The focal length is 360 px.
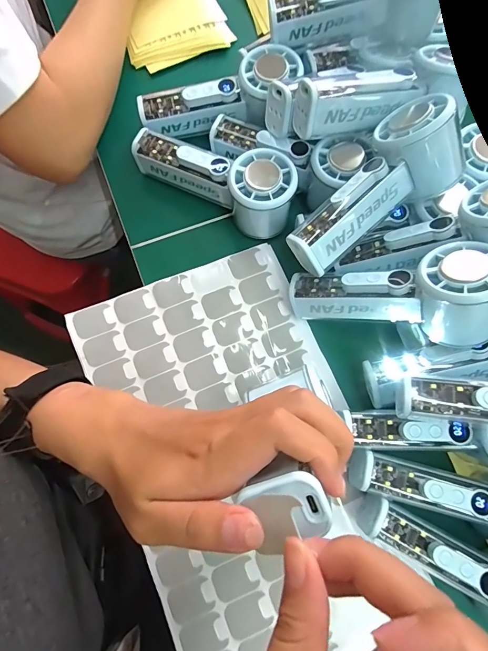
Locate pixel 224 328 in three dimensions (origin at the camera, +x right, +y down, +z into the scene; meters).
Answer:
(-0.018, 0.003, 0.326)

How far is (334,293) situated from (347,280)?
15mm

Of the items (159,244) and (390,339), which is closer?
(390,339)

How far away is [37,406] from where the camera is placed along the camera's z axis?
0.756 feet

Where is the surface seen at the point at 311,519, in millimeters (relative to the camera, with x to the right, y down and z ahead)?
(29, 82, 153)

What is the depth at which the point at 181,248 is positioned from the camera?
36.2cm

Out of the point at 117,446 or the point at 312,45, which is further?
the point at 312,45

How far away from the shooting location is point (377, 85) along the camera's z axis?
284 mm

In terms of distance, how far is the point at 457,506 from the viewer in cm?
25.9

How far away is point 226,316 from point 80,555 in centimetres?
24.3

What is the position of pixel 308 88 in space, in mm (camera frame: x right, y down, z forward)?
(49, -179, 271)

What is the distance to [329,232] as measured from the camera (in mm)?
272

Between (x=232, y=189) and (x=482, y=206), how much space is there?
187 millimetres

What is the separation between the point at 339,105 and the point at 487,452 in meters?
0.285

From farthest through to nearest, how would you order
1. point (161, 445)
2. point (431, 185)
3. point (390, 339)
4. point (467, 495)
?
1. point (390, 339)
2. point (431, 185)
3. point (467, 495)
4. point (161, 445)

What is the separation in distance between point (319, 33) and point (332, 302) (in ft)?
0.821

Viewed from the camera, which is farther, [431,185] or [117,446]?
[431,185]

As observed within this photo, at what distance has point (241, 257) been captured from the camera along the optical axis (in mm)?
343

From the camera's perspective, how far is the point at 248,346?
1.058 ft

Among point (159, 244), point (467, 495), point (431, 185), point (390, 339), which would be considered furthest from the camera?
point (159, 244)

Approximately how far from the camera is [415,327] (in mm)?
301

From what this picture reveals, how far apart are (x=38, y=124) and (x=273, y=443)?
0.295m

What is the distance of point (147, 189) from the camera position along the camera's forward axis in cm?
35.9
